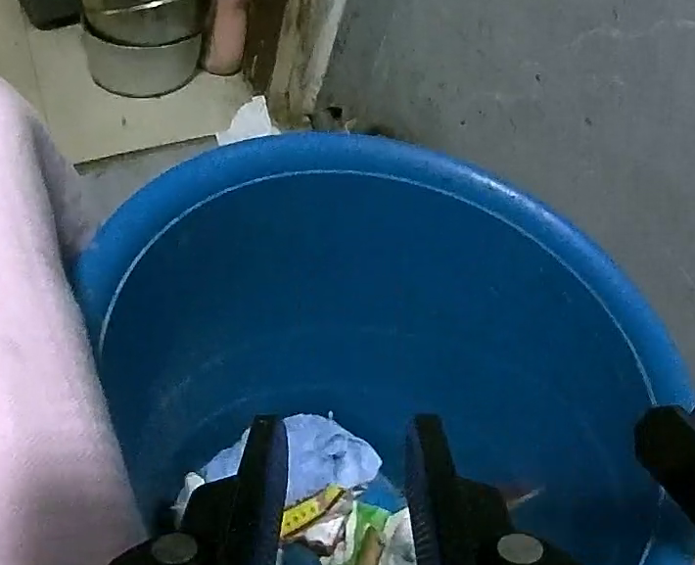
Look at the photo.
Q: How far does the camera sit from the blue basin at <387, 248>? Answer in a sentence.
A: From the look of it, the blue basin at <387, 248> is 13 in from the camera.
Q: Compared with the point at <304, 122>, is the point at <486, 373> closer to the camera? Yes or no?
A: Yes
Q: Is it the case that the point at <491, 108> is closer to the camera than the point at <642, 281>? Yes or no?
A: No
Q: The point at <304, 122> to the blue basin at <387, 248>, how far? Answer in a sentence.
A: From the point at <304, 122> to the blue basin at <387, 248> it is 26 in.
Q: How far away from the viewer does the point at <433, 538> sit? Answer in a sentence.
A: The camera sees the point at <433, 538> at a depth of 3 in.
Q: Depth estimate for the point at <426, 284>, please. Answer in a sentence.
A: In camera coordinates, the point at <426, 284> has a depth of 13 in.
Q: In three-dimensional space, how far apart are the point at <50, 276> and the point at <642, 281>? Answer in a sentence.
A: Measured point to point, the point at <50, 276> and the point at <642, 281> are 23 in apart.
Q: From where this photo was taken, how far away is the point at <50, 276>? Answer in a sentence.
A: In camera coordinates, the point at <50, 276> has a depth of 5 in.
